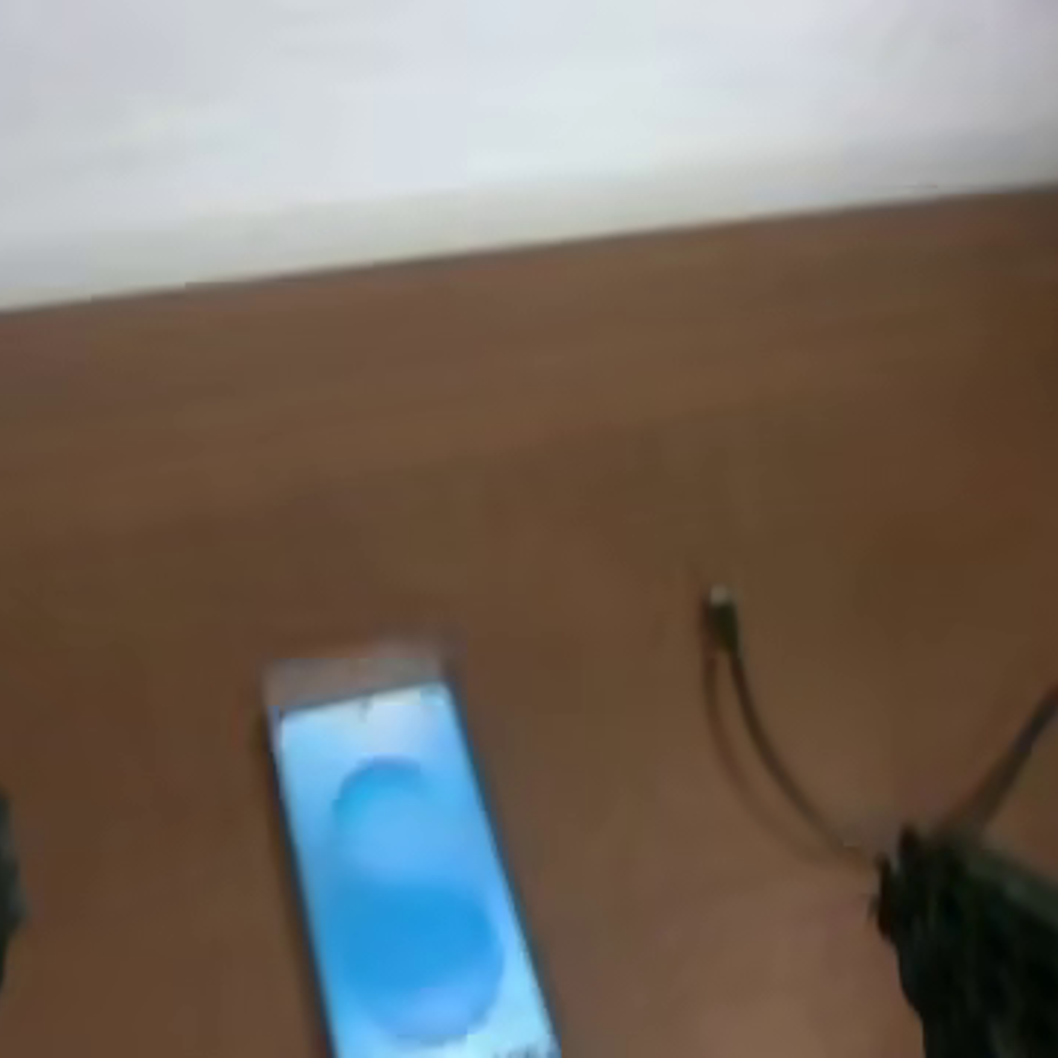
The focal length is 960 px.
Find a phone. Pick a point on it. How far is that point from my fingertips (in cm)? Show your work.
Where the fingertips would meet: pixel (460, 870), depth ≈ 9.5 cm
Phone: pixel (430, 988), depth ≈ 33.4 cm
Ahead = object depth − fingertip depth = 33.4 − 9.5 = 23.9 cm
Right of the fingertips ≈ -1.3 cm
Down from the fingertips ≈ 12.6 cm
Distance = √(ahead² + right² + down²) = √(23.9² + (-1.3)² + 12.6²) = 27.0 cm
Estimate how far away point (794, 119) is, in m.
0.582
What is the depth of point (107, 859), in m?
0.349
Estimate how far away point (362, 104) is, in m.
0.479
